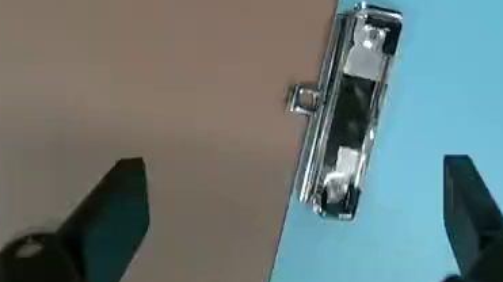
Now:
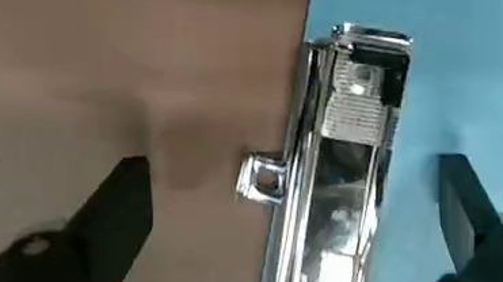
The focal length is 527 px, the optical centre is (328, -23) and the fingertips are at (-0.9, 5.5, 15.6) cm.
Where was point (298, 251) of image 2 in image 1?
[323, 145]
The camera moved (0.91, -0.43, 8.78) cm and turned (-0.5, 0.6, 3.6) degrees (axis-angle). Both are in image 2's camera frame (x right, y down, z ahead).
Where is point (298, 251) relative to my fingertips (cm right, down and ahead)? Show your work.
In image 1: (323, 145)
Lens distortion: small
Without the rotation = (323, 145) rotated by (0.5, -0.6, -3.6) degrees = (328, 140)
Parallax in y = 140 − 251 = -111 px
Pixels from centre = 140 − (-23) = 163 px
Depth = (focal length × move down − pixels from centre × move ahead) ÷ parallax = (527 × (-0.43) − 163 × 8.78) ÷ (-111) = (-226.61 − 1431.14) ÷ (-111) = -1657.75 ÷ (-111) = 14.9 cm
Right of the camera = (x − centre x) × depth ÷ focal length = (298 − 328) × 14.9 ÷ 527 = -0.8 cm
Down from the camera = (y − centre y) × depth ÷ focal length = (251 − (-23)) × 14.9 ÷ 527 = 7.7 cm
Offset = (right, down, depth) − fingertips = (-0.8, 7.7, 14.9) − (-0.9, 5.5, 15.6) = (0.1, 2.2, -0.7) cm
Between the fingers? no
